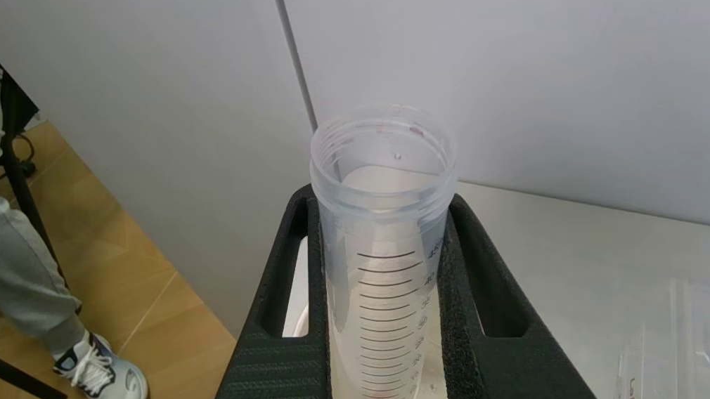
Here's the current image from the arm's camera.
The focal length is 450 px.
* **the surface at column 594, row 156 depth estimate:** 28.3 cm
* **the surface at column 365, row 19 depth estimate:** 27.2 cm
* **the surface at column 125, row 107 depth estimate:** 47.7 cm
